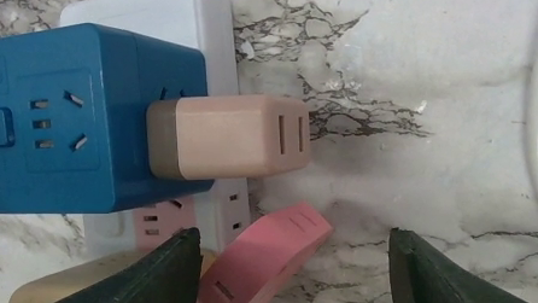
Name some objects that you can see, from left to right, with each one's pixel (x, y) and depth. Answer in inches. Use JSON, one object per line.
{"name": "pink plug adapter", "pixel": [155, 225], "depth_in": 8.4}
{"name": "beige plug adapter", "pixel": [203, 138], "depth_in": 5.8}

